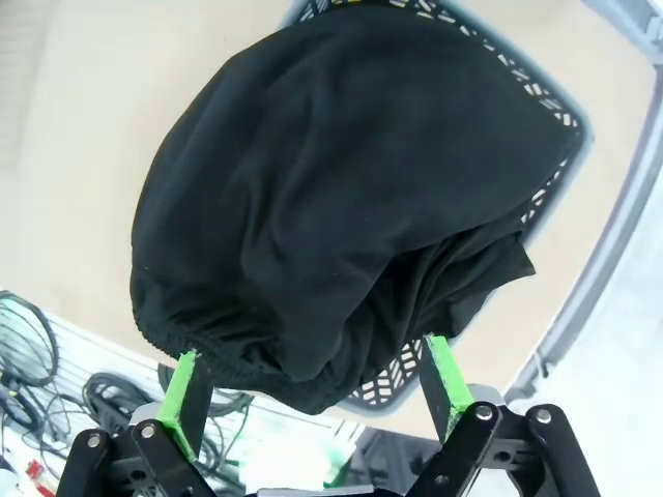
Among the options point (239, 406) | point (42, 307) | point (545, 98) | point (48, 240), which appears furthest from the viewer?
point (239, 406)

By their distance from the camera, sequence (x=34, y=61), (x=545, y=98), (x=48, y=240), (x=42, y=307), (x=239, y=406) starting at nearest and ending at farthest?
1. (x=545, y=98)
2. (x=34, y=61)
3. (x=48, y=240)
4. (x=42, y=307)
5. (x=239, y=406)

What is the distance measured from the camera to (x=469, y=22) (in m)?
0.20

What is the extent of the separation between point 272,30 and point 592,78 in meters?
0.34

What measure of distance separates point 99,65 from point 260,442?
2.185ft

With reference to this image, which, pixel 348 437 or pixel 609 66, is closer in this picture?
pixel 609 66

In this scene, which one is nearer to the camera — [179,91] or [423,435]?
[179,91]

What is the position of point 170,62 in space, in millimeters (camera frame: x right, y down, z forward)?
(-158, -191, 312)

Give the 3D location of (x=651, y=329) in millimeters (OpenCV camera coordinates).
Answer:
(1171, 267, 1004)

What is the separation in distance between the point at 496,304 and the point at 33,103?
0.60 meters

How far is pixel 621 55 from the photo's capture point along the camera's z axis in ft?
0.97

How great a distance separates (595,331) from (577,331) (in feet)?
0.36

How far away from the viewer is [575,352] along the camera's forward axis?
135.9 centimetres

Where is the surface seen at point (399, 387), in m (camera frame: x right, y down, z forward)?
(0.058, 0.113, 0.309)

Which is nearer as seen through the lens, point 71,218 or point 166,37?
point 166,37

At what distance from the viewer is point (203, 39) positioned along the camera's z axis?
30.5 cm

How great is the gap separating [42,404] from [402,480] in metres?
1.31

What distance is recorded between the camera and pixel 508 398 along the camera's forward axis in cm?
159.3

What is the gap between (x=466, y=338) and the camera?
43.0 centimetres

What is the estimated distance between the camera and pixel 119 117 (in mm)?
331

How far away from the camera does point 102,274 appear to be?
39.9 cm

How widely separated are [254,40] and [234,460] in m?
0.72

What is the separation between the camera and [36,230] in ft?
1.23
